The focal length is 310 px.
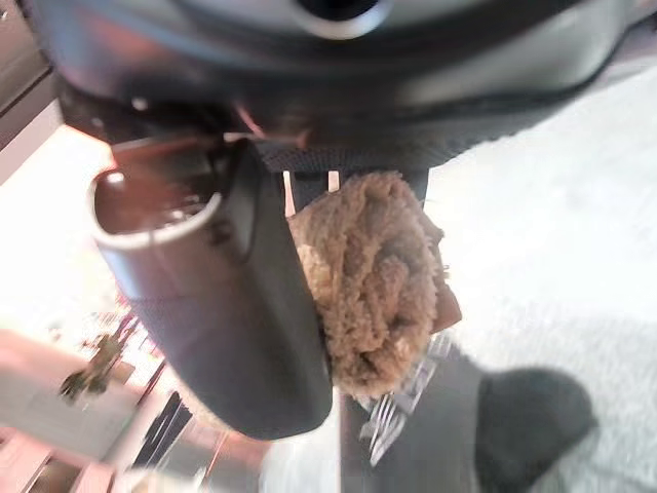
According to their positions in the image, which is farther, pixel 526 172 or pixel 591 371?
pixel 526 172

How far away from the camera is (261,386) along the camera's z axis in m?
0.074

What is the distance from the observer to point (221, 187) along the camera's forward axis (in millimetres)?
52

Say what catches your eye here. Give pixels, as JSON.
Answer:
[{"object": "cloth", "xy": [374, 287]}]

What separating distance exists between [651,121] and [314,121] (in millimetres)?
232

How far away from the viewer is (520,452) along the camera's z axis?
13.5 centimetres

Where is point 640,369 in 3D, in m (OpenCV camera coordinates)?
(0.126, 0.046, 0.124)

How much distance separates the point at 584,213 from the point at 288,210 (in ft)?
0.590

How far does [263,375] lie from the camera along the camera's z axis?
0.073 metres

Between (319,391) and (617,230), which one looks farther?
(617,230)

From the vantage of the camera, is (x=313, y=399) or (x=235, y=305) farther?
(x=313, y=399)

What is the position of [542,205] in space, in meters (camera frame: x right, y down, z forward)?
(0.142, -0.032, 0.205)

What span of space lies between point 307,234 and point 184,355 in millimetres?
44

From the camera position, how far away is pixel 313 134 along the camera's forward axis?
5.7 centimetres

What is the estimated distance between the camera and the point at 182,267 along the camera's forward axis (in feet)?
0.176

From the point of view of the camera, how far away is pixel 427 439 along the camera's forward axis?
0.592ft

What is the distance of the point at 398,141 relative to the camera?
6.0 cm

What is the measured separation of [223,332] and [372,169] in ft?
0.174
